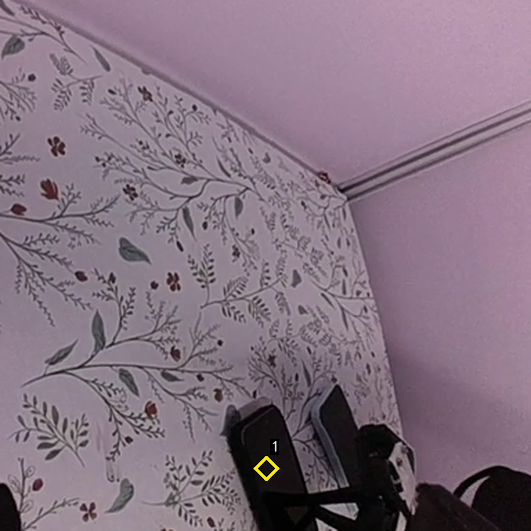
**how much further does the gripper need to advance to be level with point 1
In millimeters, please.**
214 mm

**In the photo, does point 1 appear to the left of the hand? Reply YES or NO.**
NO

